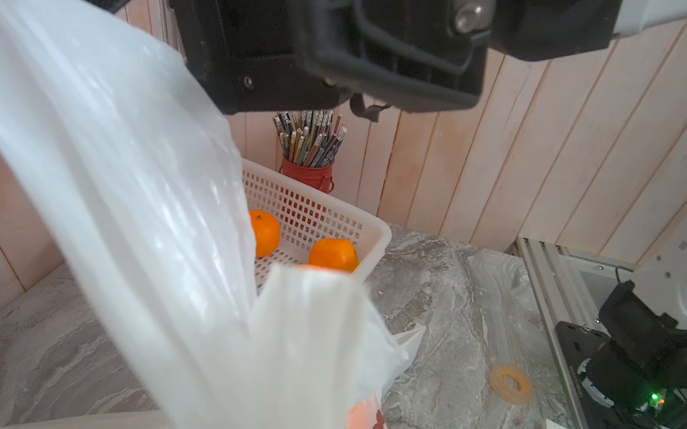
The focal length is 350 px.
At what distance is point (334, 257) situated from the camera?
0.48 meters

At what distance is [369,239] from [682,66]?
507mm

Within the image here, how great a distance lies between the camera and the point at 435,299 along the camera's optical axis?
551mm

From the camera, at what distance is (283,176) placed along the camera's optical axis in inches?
22.05

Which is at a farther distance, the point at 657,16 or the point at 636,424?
the point at 636,424

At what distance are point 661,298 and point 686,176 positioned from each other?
0.37m

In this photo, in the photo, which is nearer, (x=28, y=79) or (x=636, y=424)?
(x=28, y=79)

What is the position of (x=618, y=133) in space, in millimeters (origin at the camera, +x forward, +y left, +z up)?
(627, -435, 119)

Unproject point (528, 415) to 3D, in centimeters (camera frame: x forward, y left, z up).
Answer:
(42.2, -21.3, -22.3)

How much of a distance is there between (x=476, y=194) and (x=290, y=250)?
0.38 metres

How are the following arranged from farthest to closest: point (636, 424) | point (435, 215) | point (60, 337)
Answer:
point (435, 215) > point (636, 424) > point (60, 337)

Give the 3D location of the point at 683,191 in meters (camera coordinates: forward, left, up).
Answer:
(0.652, -0.555, 0.032)

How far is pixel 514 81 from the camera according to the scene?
2.011ft

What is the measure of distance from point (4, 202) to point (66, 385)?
241 millimetres

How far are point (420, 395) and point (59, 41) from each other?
0.45 metres

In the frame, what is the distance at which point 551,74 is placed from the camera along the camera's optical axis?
60.3 centimetres

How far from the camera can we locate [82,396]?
0.33m

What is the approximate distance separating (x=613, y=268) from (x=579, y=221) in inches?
4.07

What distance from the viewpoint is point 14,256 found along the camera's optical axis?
416 mm

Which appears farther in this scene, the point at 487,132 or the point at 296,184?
the point at 487,132

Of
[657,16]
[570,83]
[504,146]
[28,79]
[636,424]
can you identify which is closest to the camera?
[28,79]

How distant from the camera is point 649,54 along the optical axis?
1.886 ft

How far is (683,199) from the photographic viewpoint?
2.154 feet
